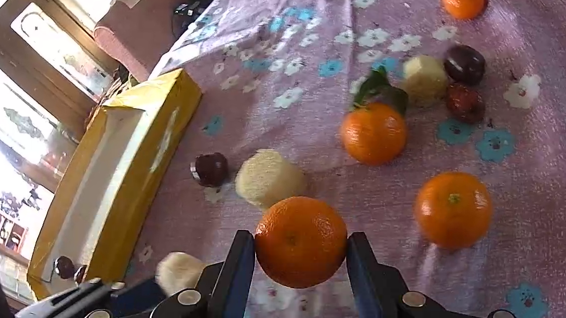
Against the fruit group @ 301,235, is the yellow box @ 106,193 positioned right or left in this shot?

left

Is the fruit group under 1.9 centimetres wide? Yes or no?

no

The fruit group stays put; to reach it, must the yellow box @ 106,193 move farther from the camera or closer to it?

closer

